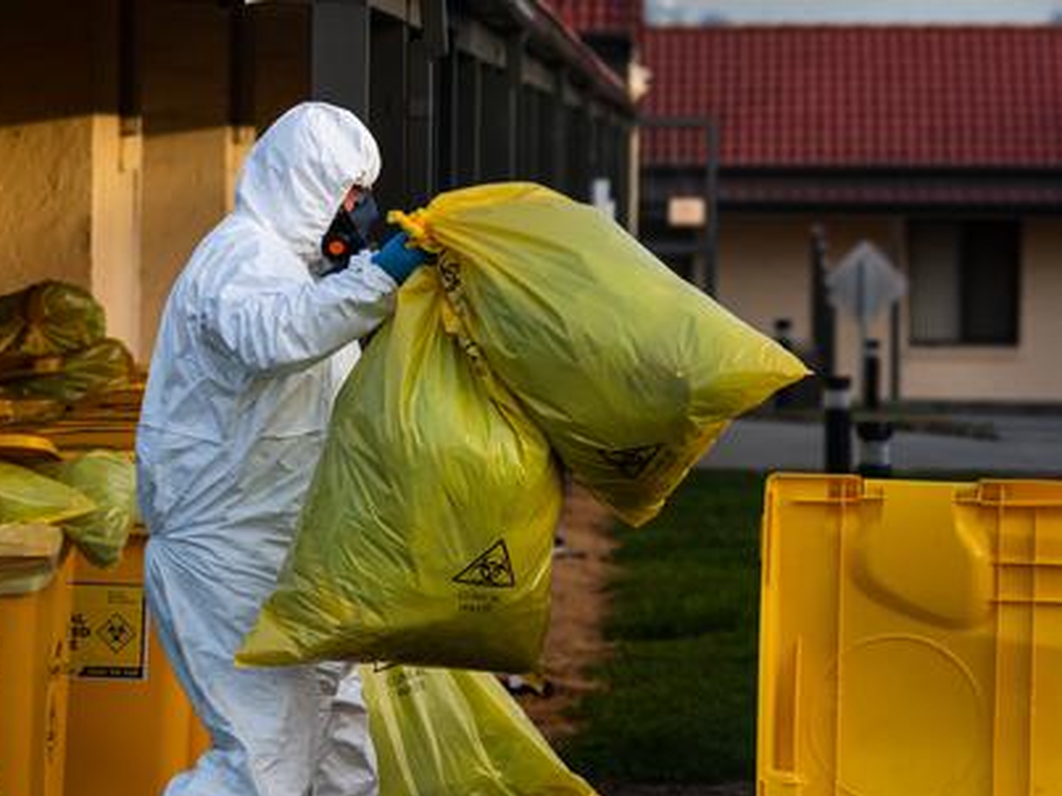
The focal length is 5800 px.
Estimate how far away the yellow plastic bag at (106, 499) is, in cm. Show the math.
Edges: (99, 449), (99, 566)
Actual span ≈ 25.0 cm
Span in the image = 566 - 449 = 117 px
Depth = focal length · actual span / span in the image = 5800 · 25.0 / 117 = 1239.3 cm
